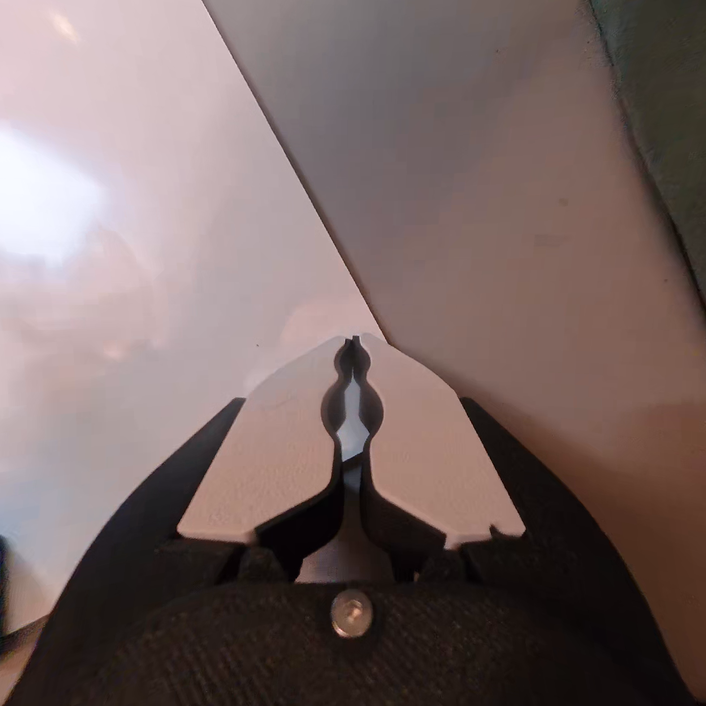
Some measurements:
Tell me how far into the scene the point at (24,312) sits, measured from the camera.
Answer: Approximately 6.7 in.
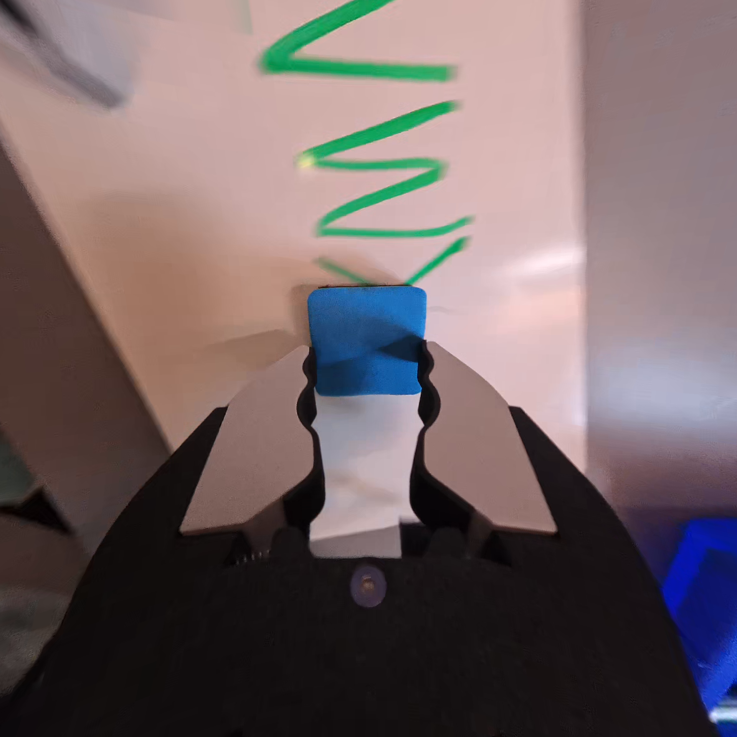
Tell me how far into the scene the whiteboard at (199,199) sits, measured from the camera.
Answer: Approximately 5.3 in.
